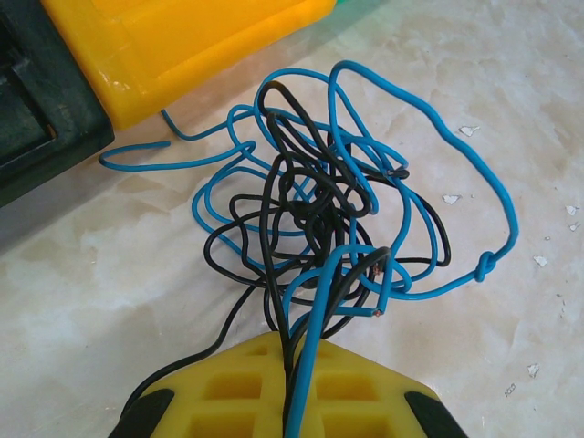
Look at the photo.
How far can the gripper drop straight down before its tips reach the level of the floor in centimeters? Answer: The tips are 3 centimetres up.
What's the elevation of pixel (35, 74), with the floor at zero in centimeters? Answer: It's 5 centimetres up.
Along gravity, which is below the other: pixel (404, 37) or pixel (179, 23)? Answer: It's pixel (404, 37).
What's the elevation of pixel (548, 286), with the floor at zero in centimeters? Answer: Its height is 0 centimetres.
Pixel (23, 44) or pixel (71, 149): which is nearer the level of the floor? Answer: Pixel (71, 149) is lower.
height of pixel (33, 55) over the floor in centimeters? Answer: It's 5 centimetres up.
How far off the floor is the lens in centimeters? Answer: It's 12 centimetres up.
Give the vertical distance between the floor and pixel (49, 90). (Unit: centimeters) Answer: Its height is 4 centimetres.
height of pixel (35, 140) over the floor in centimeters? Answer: It's 3 centimetres up.
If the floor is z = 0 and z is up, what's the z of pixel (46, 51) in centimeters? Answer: Its height is 5 centimetres.
